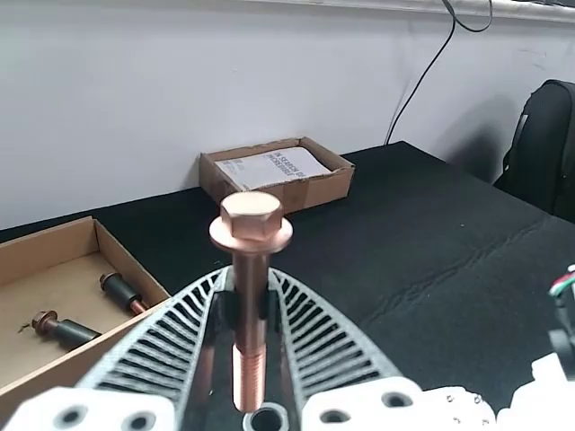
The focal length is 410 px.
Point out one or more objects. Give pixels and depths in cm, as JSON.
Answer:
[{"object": "bolt", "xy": [250, 260], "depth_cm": 11.5}]

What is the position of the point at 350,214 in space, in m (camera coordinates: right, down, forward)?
(0.108, 0.008, 0.620)

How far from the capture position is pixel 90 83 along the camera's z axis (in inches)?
16.52

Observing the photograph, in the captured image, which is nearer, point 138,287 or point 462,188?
point 138,287

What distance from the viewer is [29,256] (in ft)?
1.269

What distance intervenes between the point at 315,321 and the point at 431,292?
0.430 meters

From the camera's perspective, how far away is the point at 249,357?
5.40 inches

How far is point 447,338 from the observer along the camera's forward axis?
1.393 feet

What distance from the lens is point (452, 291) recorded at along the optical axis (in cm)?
49.8

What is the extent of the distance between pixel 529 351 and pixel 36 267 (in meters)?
0.510

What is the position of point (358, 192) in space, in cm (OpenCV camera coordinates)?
(13.1, -2.8, 68.8)

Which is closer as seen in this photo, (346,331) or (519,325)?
(346,331)

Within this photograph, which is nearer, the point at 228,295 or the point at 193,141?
the point at 228,295

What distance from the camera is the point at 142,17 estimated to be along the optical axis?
1.377 ft

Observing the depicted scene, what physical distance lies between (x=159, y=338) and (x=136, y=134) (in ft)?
1.401

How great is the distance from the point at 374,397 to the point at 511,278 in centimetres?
55.5

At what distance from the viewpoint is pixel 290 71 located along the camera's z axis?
22.92 inches

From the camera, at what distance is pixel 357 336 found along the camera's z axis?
0.310 ft
